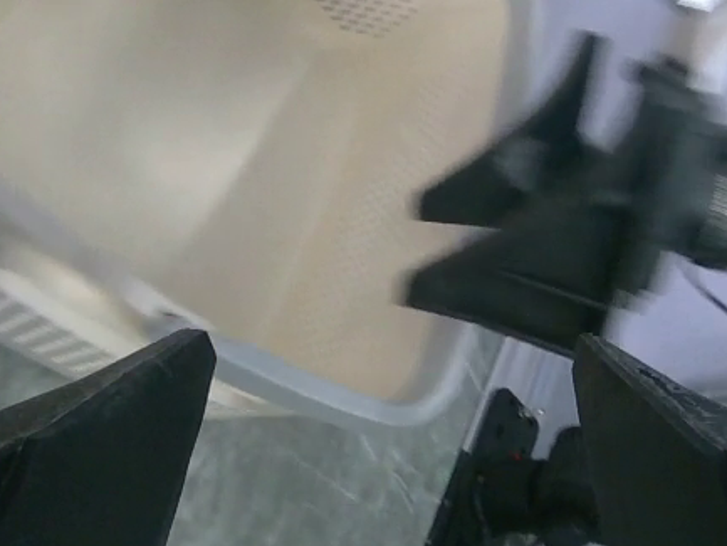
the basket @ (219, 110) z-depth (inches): 20
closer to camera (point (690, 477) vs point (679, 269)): point (690, 477)
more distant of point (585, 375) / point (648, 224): point (648, 224)
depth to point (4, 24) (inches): 16
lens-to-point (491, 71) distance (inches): 18
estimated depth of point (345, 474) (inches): 20
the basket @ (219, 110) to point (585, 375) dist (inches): 17
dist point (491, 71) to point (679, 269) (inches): 14
